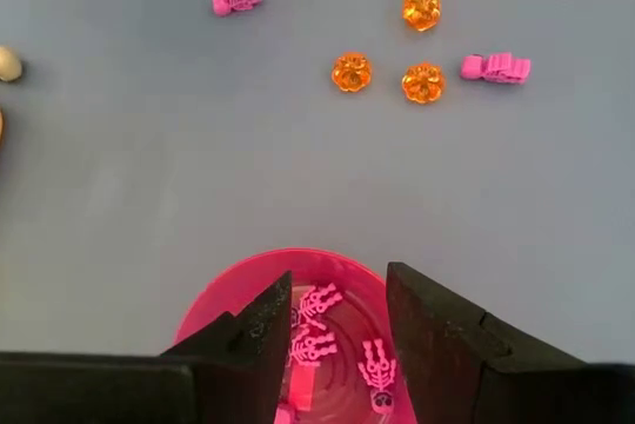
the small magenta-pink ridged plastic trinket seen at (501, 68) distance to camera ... 21 centimetres
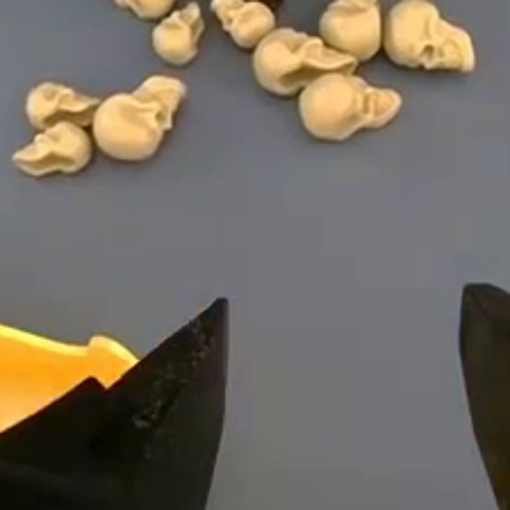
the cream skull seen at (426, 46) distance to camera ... 25 centimetres
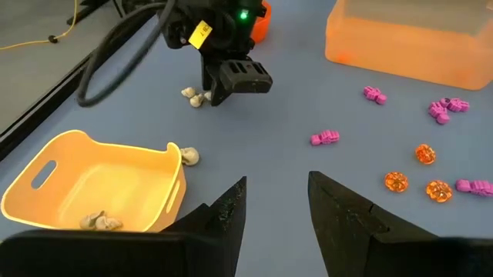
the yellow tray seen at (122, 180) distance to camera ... 30 centimetres
